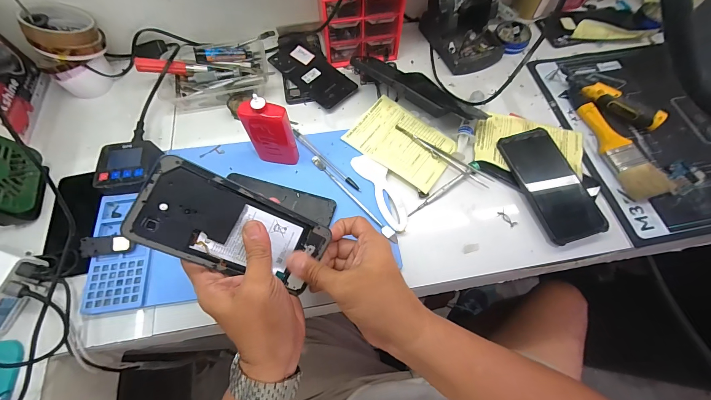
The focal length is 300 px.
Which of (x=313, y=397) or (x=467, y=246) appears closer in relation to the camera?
(x=467, y=246)

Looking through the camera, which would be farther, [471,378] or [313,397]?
[313,397]

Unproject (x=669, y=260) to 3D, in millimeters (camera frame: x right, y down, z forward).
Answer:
(1011, 193, 971)

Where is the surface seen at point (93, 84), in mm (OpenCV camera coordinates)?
(-428, -188, 493)

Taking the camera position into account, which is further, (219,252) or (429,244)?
(429,244)

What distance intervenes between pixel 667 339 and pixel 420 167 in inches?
30.06

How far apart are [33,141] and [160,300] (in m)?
0.340

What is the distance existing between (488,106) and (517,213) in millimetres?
196

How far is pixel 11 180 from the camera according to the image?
1.238 ft

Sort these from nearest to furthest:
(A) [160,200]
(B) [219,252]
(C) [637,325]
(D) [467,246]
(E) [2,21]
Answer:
(A) [160,200] → (B) [219,252] → (D) [467,246] → (E) [2,21] → (C) [637,325]

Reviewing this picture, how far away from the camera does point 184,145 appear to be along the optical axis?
46.1cm

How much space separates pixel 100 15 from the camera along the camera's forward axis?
1.567 feet

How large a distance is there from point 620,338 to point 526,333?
0.461 metres

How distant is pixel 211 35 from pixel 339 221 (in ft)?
1.420

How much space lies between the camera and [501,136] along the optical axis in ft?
1.484

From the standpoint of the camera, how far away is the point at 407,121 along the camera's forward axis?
0.470 m

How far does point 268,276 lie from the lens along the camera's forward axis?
25.7 cm

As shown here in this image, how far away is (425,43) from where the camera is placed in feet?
1.858

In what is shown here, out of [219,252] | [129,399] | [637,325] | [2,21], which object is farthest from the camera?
[129,399]

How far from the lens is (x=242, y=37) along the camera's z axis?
53.3cm

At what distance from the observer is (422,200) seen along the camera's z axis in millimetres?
416

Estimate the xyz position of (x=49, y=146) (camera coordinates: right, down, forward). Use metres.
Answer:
(-0.468, -0.081, 0.461)

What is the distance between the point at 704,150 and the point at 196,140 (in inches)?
31.52
